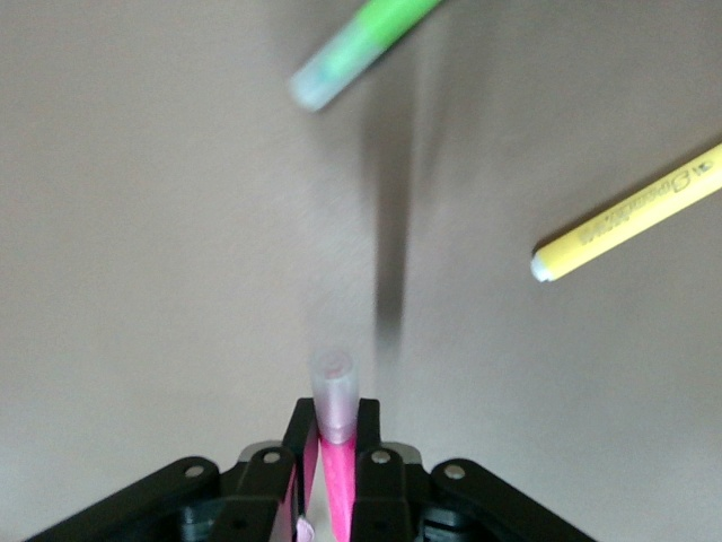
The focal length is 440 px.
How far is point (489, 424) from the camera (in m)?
0.297
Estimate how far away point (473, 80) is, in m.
0.171
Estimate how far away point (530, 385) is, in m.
0.270
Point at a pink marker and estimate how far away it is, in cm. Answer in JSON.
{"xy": [334, 375], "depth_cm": 14.0}
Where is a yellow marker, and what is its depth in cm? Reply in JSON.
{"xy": [697, 177], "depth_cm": 17.4}
